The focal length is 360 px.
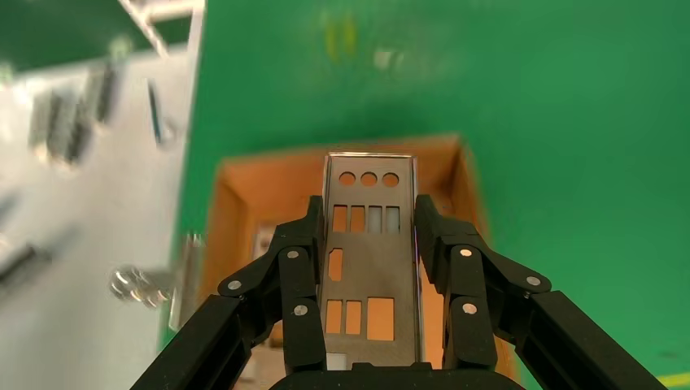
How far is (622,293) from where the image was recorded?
304mm

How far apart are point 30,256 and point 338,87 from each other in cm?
43.5

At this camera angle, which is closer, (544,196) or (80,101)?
(544,196)

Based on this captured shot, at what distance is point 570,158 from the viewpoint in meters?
0.341

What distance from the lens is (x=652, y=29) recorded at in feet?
1.133

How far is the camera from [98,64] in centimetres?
56.0

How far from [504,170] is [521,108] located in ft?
0.224

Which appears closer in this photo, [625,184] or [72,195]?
[625,184]

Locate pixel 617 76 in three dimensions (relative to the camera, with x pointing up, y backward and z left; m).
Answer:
(0.121, -0.345, -0.268)

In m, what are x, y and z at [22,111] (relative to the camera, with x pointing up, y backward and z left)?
(0.141, -0.565, 0.520)

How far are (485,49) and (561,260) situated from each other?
231 millimetres

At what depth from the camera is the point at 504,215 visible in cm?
33.8

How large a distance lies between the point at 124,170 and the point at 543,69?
0.532 m

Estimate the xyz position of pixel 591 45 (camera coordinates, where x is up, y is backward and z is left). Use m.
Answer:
(0.157, -0.355, -0.249)

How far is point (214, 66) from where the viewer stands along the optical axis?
47.1 cm

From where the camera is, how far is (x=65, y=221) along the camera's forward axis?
1.514 ft

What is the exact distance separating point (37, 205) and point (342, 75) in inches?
17.64

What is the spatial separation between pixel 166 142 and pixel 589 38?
1.725 ft

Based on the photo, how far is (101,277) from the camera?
0.418m

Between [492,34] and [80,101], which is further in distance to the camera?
[80,101]

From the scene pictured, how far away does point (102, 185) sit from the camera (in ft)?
1.572
